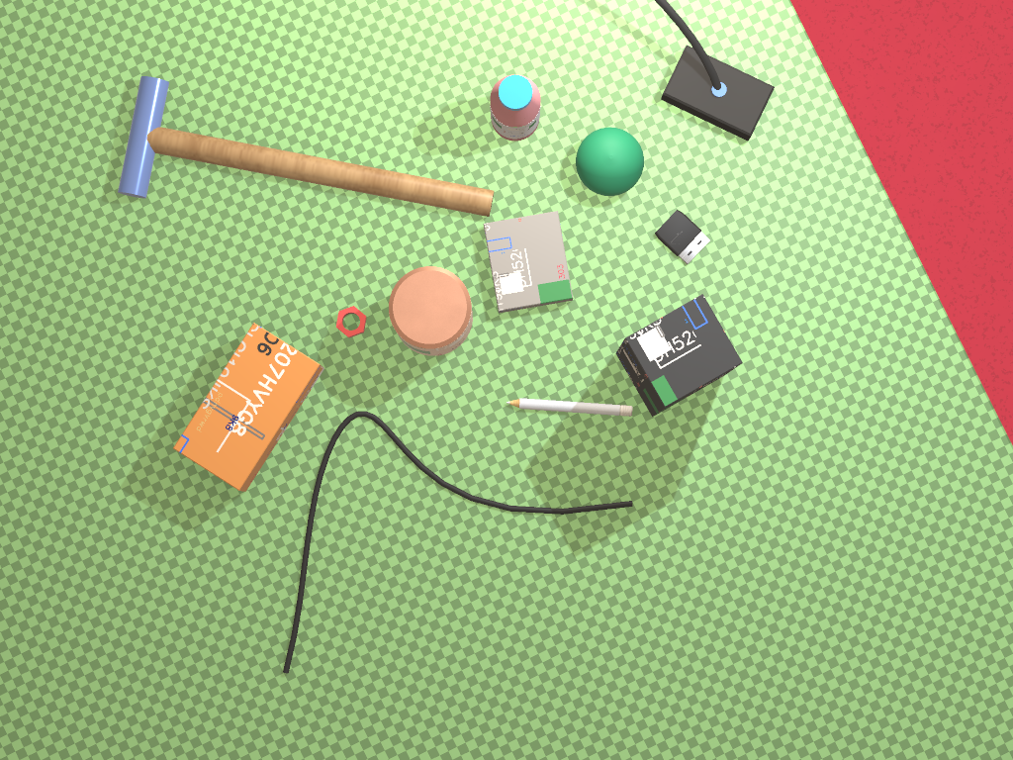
* **the box located at <248, 408> major axis length:** 0.4 feet
* **the box located at <248, 408> camera range:** 8.1 feet
